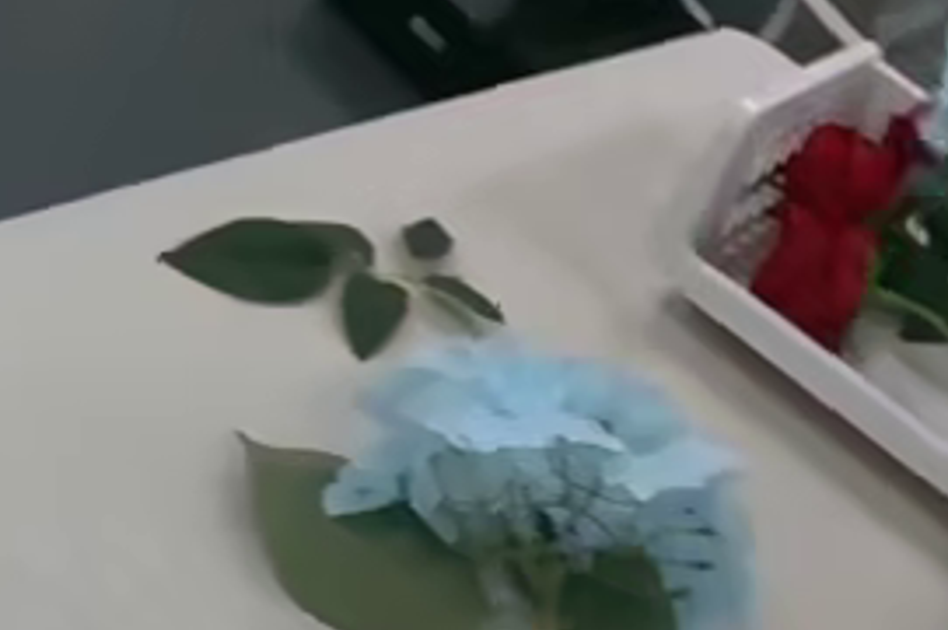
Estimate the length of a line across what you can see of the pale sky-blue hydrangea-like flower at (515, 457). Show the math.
Actual size ≈ 15.8 cm
Opposite edges: (368, 394), (750, 558)
Size in pixels = √((750 − 368)² + (558 − 394)²) = 416 px
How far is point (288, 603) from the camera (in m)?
0.49
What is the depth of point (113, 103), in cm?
202.3
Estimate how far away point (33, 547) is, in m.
0.46
